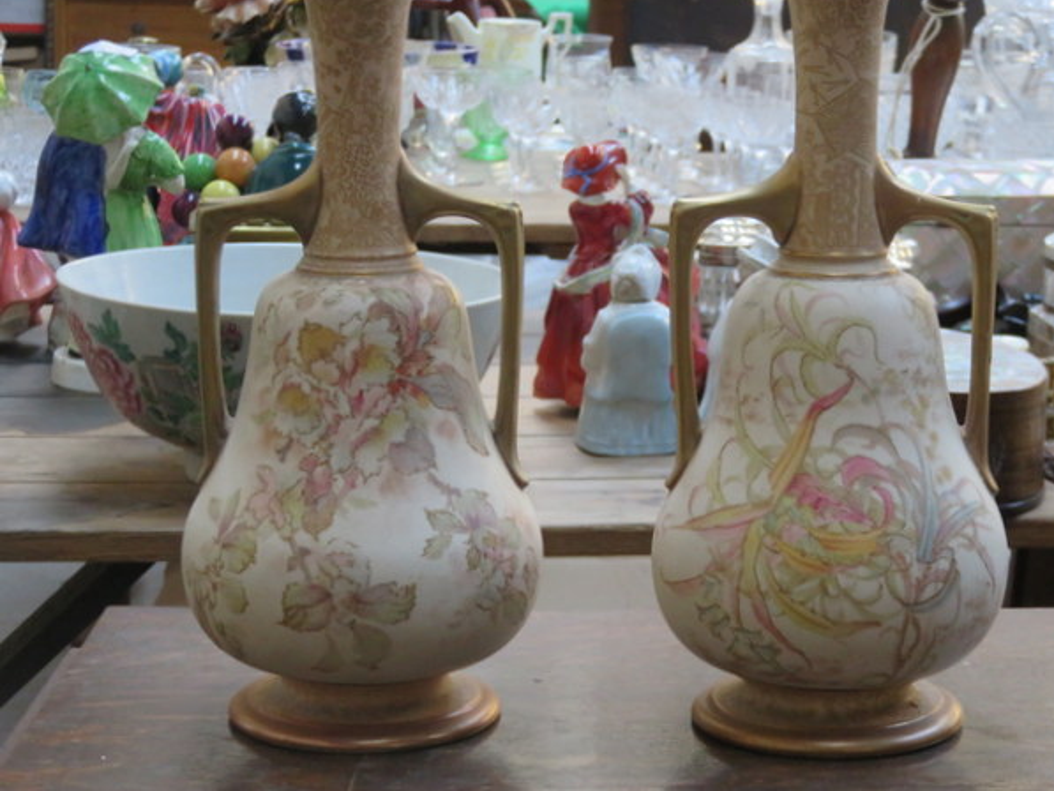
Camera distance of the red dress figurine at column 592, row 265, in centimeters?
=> Around 204.0 centimeters.
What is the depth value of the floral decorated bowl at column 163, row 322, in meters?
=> Around 1.800 meters.
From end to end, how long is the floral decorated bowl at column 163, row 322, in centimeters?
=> Around 26.5 centimeters.
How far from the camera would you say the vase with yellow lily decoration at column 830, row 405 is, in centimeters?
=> Around 139.9 centimeters.
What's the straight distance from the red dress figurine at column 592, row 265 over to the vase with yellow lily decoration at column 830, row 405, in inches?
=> Around 25.8 inches.
